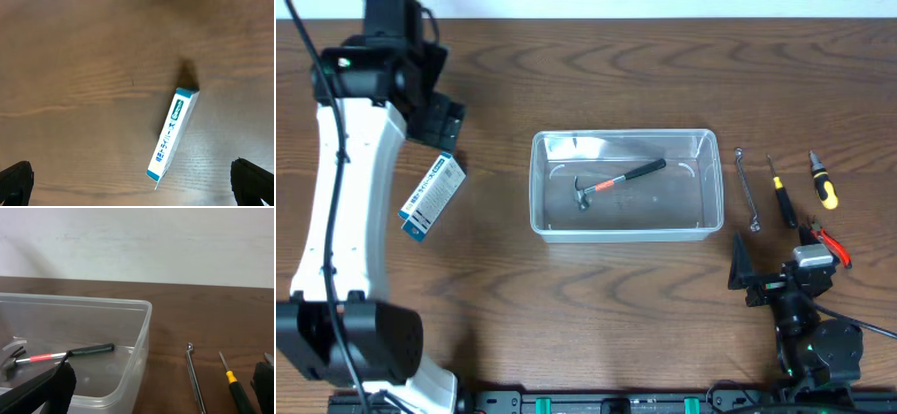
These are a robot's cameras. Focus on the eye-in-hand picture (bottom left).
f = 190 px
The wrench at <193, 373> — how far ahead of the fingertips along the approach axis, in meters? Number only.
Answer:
0.16
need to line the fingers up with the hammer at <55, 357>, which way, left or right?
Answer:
left
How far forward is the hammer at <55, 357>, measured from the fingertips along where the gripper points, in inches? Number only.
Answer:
8
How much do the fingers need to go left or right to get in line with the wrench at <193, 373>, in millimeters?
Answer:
right: 50
